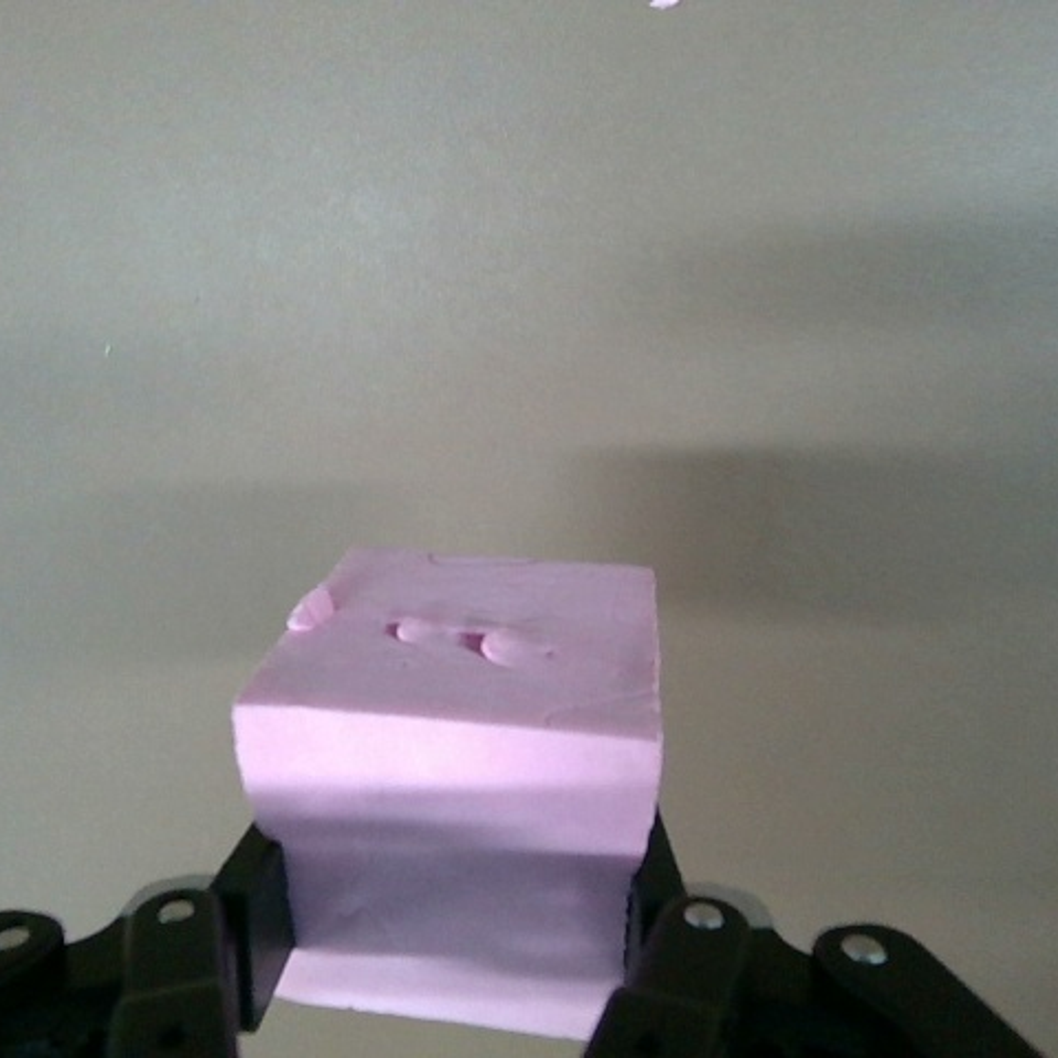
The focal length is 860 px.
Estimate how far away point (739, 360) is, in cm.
30.3
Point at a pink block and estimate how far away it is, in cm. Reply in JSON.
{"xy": [448, 726], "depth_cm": 11.8}
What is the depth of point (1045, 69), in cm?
26.5
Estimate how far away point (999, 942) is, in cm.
36.7
